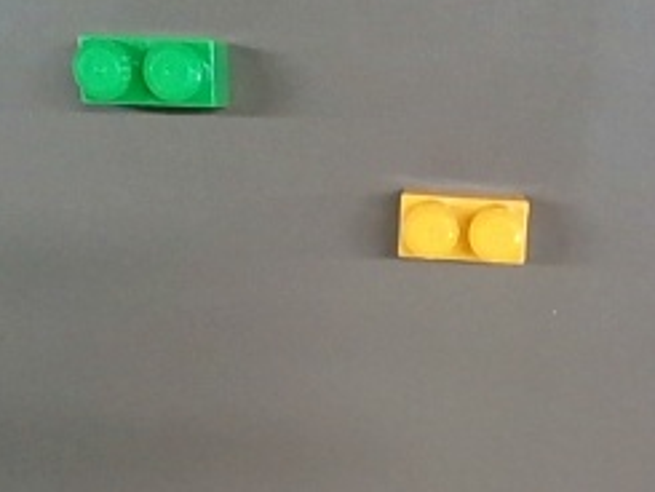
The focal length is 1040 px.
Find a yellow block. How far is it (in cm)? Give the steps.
Position in the image: (453, 228)
Edges: (398, 224), (524, 232)
Size in the image = √((524 - 398)² + (232 - 224)²) = 126 px
True size ≈ 6.1 cm
Distance = focal length × true size / size in the image = 1040 × 6.1 / 126 = 50.3 cm
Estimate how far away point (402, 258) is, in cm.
54.0
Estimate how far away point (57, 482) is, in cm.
56.7
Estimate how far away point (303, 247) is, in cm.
54.0
